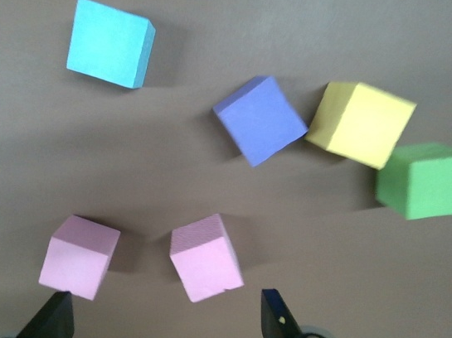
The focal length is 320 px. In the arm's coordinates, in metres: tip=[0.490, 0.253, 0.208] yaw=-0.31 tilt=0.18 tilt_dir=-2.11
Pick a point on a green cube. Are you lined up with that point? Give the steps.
Green cube: pixel (416, 181)
Where the gripper would land: (184, 176)
Offset right in the picture ≈ 0.226 m
Offset up in the picture ≈ 0.009 m
Picture right, in the arm's axes = (cos(yaw), sin(yaw)) = (cos(-0.31), sin(-0.31)) = (0.952, -0.305)
Picture up, in the arm's axes = (-sin(yaw), cos(yaw)) = (0.305, 0.952)
Move = offset right * picture right + offset up * picture up = 0.226 * (0.952, -0.305) + 0.009 * (0.305, 0.952) = (0.218, -0.060) m
Goal = tip + move = (0.490, 0.253) + (0.218, -0.060) = (0.708, 0.193) m
Distance to move = sqrt(0.218^2 + (-0.060)^2) = 0.226 m
Lined up (within 0.02 m)? 0.226 >= 0.02, so no
